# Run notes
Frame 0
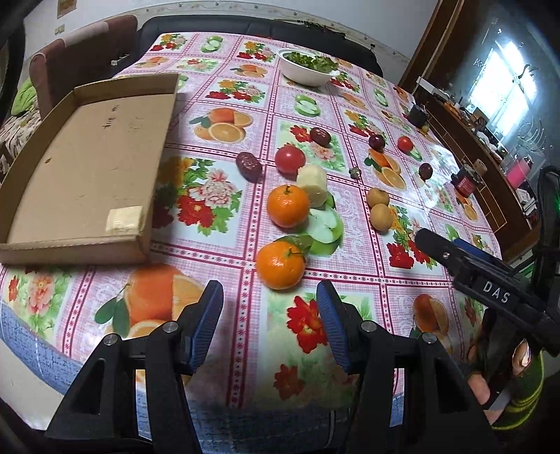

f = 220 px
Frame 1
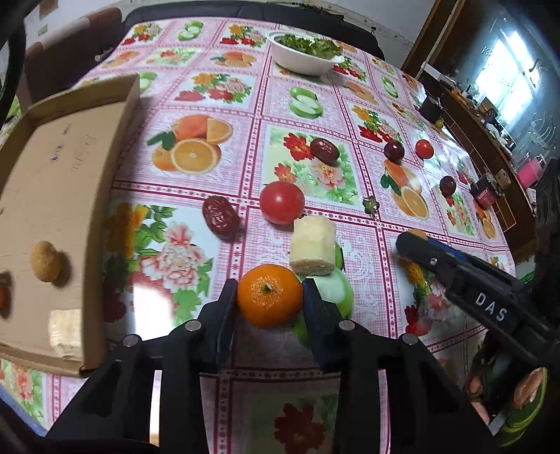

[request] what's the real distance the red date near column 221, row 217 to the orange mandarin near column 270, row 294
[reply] 0.061 m
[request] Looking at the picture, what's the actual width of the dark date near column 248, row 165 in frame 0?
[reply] 0.022 m
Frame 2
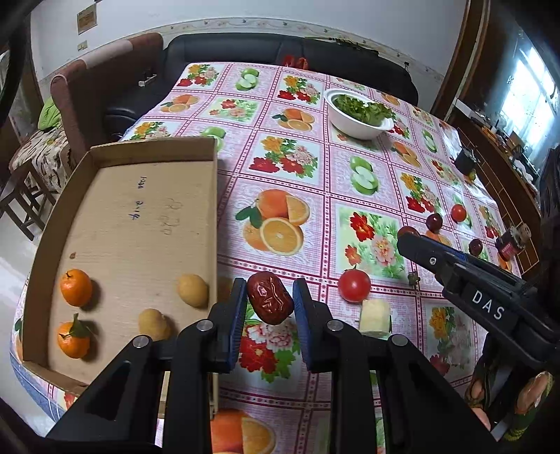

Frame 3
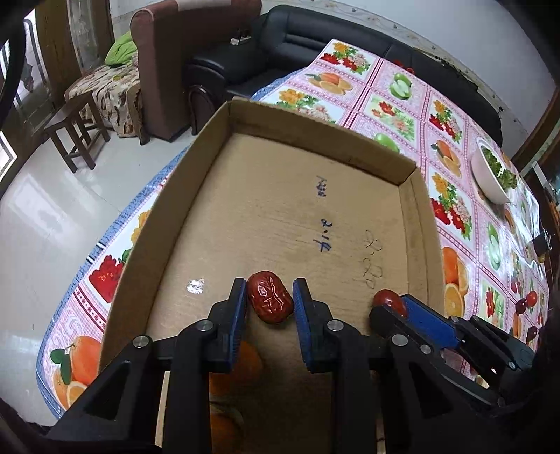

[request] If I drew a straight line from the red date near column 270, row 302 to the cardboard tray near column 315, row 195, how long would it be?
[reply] 0.103 m
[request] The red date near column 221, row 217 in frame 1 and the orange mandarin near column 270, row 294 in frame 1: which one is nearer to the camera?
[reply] the orange mandarin
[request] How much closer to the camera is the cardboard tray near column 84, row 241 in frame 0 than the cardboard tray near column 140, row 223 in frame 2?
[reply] 0.110 m
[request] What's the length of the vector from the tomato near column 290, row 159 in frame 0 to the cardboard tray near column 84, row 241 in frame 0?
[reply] 0.189 m
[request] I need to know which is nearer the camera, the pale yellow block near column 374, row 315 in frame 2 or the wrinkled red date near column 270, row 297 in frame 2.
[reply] the wrinkled red date
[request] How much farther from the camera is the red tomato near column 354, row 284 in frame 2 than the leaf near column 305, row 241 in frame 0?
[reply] 0.028 m
